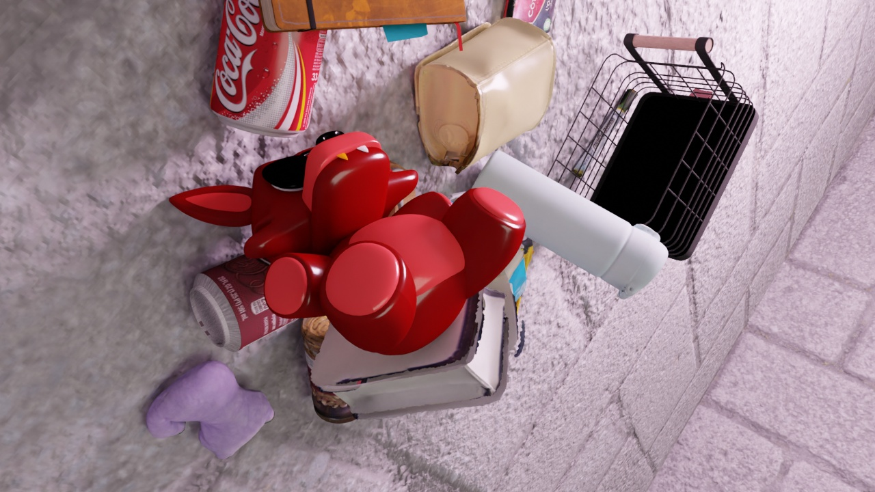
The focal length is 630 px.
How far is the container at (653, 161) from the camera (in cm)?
75.9
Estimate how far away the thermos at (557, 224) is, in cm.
65.4
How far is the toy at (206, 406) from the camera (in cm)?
51.1
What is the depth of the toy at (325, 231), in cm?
42.1
